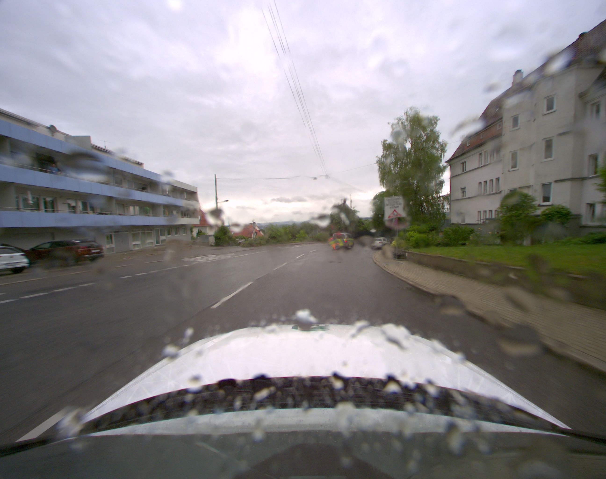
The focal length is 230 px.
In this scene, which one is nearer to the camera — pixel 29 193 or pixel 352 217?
pixel 29 193

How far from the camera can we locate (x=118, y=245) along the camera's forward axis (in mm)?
24202

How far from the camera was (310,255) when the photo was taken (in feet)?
63.4

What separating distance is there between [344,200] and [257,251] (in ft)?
116

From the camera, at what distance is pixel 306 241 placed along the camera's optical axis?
141 feet

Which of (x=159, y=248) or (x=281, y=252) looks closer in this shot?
(x=281, y=252)

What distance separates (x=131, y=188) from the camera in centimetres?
2652

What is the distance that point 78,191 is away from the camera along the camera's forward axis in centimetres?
1835

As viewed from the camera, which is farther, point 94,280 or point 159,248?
point 159,248

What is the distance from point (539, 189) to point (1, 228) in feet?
113

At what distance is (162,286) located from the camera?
7.52 metres

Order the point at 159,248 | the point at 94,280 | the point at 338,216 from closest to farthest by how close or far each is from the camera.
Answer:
the point at 94,280 < the point at 159,248 < the point at 338,216

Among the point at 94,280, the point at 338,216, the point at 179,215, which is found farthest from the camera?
the point at 338,216

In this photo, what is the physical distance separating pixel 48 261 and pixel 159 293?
13.3 m

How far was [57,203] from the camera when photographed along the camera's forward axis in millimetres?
18235

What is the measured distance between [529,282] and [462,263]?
8.08ft

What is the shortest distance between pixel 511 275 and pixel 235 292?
7275 millimetres

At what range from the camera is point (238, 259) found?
16.2m

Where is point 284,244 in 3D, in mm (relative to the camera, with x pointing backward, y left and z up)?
(-33528, 3333, -945)

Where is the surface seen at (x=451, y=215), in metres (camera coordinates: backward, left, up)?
(-29.17, -18.59, 2.94)

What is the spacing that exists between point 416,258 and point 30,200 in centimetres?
2470

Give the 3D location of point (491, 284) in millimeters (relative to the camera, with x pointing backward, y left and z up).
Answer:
(-6138, -4987, -1235)

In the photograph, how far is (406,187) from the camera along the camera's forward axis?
29.2m
